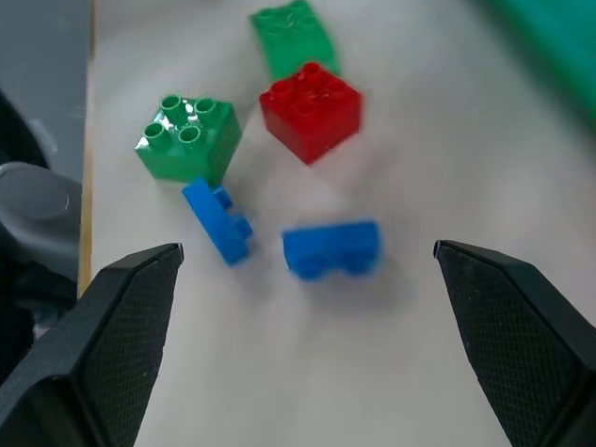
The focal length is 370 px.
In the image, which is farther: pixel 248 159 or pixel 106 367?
pixel 248 159

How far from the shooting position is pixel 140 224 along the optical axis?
0.542ft

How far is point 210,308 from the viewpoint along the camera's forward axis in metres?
0.141

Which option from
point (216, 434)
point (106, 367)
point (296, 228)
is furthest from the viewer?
point (296, 228)

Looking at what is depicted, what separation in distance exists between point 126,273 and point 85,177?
0.122 m

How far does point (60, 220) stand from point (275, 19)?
0.839 feet

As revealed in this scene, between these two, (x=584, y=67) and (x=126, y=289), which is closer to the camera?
(x=126, y=289)

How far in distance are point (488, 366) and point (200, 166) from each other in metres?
0.123

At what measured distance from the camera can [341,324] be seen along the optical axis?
131 mm

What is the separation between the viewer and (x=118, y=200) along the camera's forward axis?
172 millimetres

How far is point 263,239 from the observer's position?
15.3 cm

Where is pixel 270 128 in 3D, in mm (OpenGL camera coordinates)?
(-13, 44, -173)

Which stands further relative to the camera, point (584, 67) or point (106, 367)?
point (584, 67)

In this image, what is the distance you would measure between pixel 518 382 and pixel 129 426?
2.85 inches

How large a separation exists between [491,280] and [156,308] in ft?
0.239

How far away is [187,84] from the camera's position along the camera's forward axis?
0.204 metres

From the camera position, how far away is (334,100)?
0.151 metres

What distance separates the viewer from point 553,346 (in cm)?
6.1

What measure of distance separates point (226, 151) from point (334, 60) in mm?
68

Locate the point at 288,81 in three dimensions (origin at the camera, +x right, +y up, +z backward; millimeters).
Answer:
(-4, 61, -158)

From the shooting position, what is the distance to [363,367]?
0.401 feet

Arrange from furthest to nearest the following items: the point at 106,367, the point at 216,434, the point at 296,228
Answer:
the point at 296,228 > the point at 216,434 > the point at 106,367

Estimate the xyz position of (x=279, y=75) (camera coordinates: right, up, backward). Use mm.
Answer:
(-9, 70, -176)
